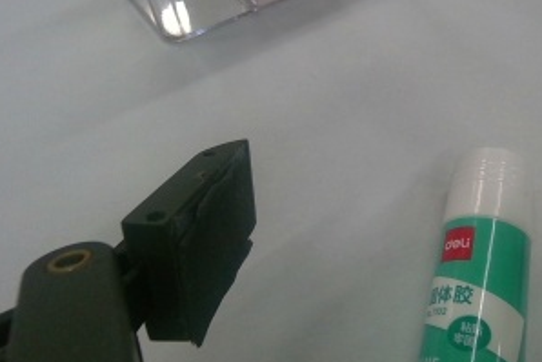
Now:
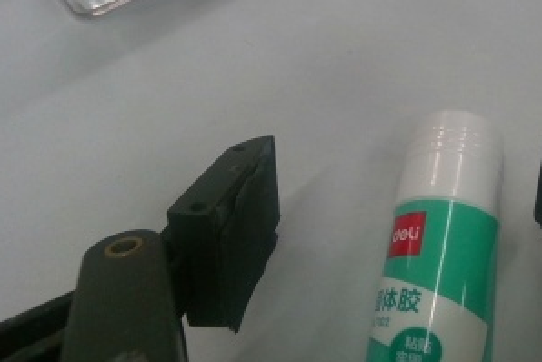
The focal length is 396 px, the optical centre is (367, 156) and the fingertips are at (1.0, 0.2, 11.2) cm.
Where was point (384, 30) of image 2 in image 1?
[427, 74]
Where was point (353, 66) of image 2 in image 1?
[401, 103]
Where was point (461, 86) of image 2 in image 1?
[493, 127]
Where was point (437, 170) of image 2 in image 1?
[481, 194]
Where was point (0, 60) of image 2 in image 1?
[100, 73]
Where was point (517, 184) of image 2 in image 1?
[540, 212]
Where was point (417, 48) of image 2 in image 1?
[455, 92]
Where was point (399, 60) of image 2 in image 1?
[440, 101]
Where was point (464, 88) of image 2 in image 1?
[496, 128]
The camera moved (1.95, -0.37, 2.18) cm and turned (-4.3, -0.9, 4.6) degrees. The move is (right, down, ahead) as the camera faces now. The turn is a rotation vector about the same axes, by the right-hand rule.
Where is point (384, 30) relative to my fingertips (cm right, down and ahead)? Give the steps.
Match in image 1: (427, 74)
Lens distortion: small
Corrected for the turn = (427, 74) rotated by (4.3, 0.9, -4.6) degrees = (426, 37)
Shift in x = 426 - 384 = 42 px
Pixels from centre = 426 - 367 = 59 px
Depth = (focal length * move right - pixels from centre * move ahead) / shift = (396 * 1.95 - 59 * 2.18) / 42 = (772.2 - 128.62) / 42 = 643.58 / 42 = 15.3 cm
Right of the camera = (x - centre x) * depth / focal length = (384 - 367) * 15.3 / 396 = 0.7 cm
Down from the camera = (y - centre y) * depth / focal length = (30 - 156) * 15.3 / 396 = -4.9 cm
Offset = (right, down, depth) - fingertips = (0.7, -4.9, 15.3) - (1.0, 0.2, 11.2) = (-0.3, -5.1, 4.1) cm
Is that point where the fingertips would close? no
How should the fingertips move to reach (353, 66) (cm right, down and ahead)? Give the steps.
Match in image 1: (401, 103)
Lens distortion: small
Corrected for the turn = (401, 103) rotated by (4.3, 0.9, -4.6) degrees = (402, 69)
Shift in x = 402 - 353 = 49 px
Pixels from centre = 402 - 367 = 35 px
Depth = (focal length * move right - pixels from centre * move ahead) / shift = (396 * 1.95 - 35 * 2.18) / 49 = (772.2 - 76.3) / 49 = 695.9 / 49 = 14.2 cm
Right of the camera = (x - centre x) * depth / focal length = (353 - 367) * 14.2 / 396 = -0.5 cm
Down from the camera = (y - centre y) * depth / focal length = (66 - 156) * 14.2 / 396 = -3.2 cm
Offset = (right, down, depth) - fingertips = (-0.5, -3.2, 14.2) - (1.0, 0.2, 11.2) = (-1.5, -3.4, 3.0) cm
Is that point where the fingertips would close? no
